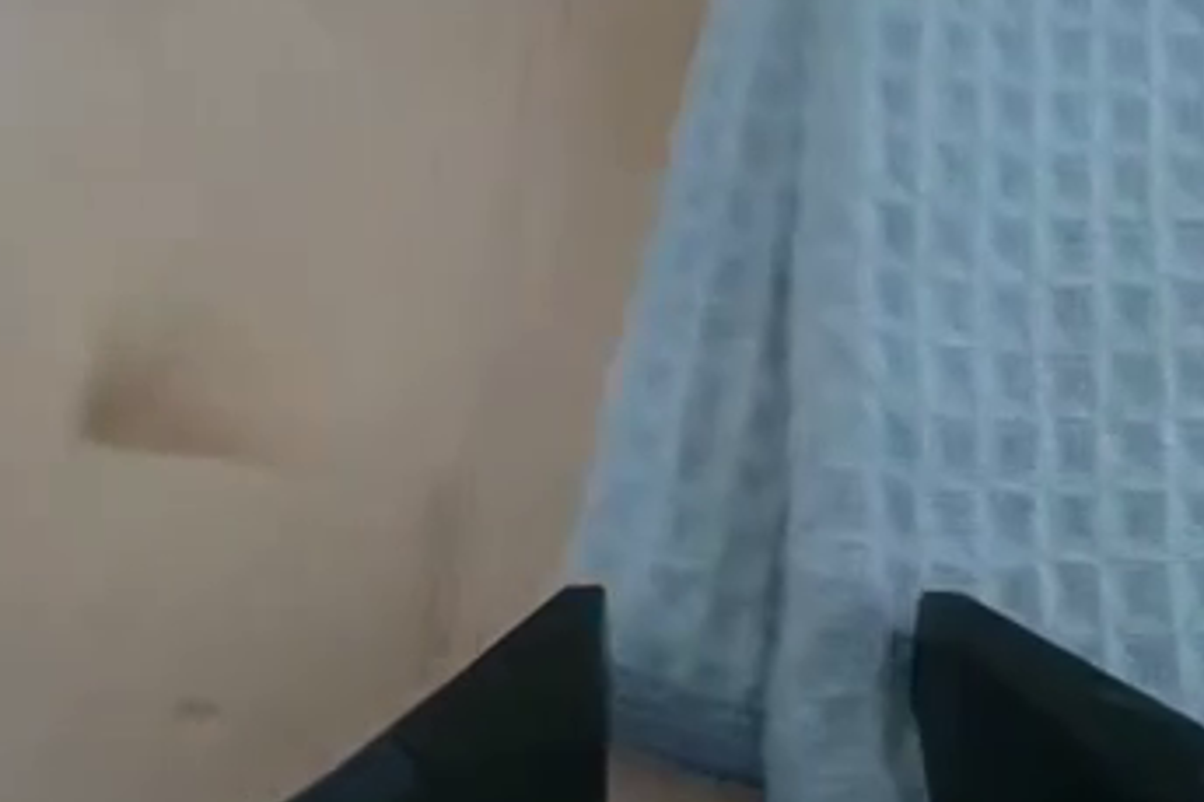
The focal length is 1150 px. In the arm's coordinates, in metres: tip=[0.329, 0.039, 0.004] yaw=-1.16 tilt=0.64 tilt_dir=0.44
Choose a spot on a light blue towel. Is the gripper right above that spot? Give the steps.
Light blue towel: pixel (1198, 313)
Spot straight below the gripper: (756, 682)
Error right in the picture ≈ 0.051 m
Error up in the picture ≈ 0.041 m
Picture right, in the arm's axes = (cos(yaw), sin(yaw)) = (cos(-1.16), sin(-1.16)) = (0.399, -0.917)
Picture up, in the arm's axes = (-sin(yaw), cos(yaw)) = (0.917, 0.399)
Move = error right × picture right + error up × picture up = 0.051 × (0.399, -0.917) + 0.041 × (0.917, 0.399) = (0.058, -0.030) m
Target = tip + move = (0.329, 0.039) + (0.058, -0.030) = (0.387, 0.009) m
Distance to move = √(0.058² + (-0.030)²) = 0.065 m
Lined up (within 0.02 m)? 0.065 ≥ 0.02, so no
